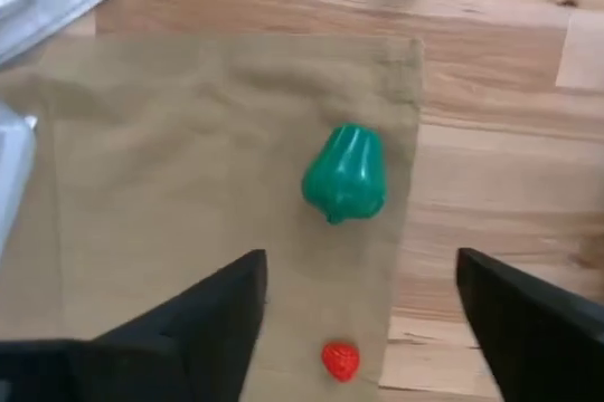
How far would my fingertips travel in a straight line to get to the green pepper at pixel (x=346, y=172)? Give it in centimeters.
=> 10.1 centimeters
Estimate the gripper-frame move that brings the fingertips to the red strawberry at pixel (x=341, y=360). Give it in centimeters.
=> left by 0.4 centimeters, down by 14.1 centimeters, forward by 10.6 centimeters
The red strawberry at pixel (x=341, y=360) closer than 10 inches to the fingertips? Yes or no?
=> yes
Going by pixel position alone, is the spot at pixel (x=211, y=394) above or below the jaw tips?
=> below
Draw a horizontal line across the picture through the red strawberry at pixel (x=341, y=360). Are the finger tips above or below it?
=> above
